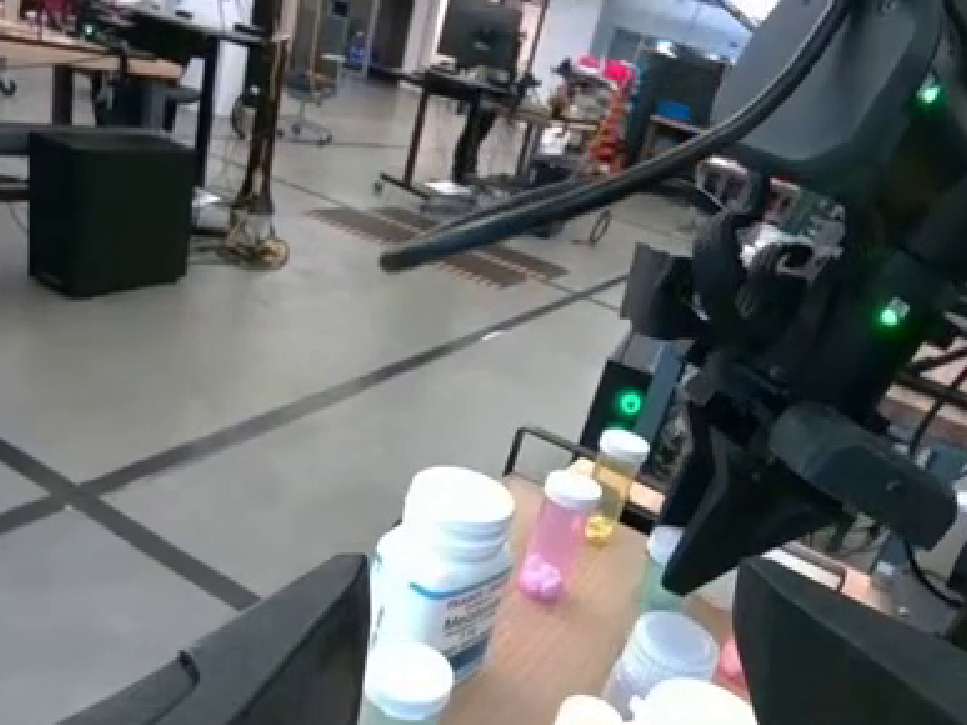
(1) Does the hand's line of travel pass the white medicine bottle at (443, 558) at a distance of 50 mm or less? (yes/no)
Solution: no
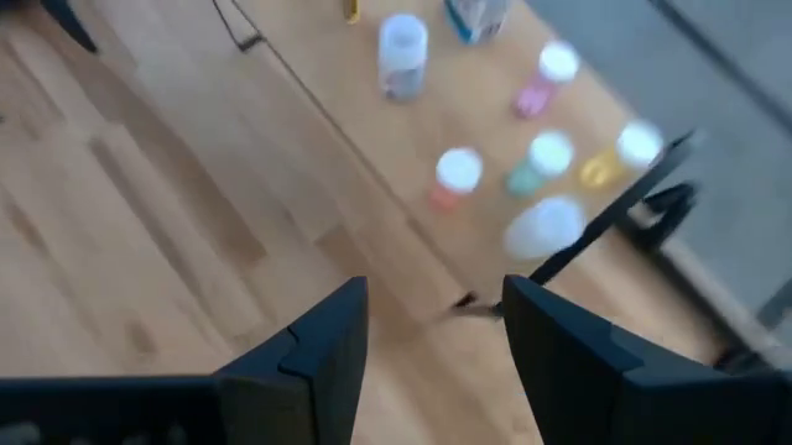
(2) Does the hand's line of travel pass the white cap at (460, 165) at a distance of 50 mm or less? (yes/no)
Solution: yes
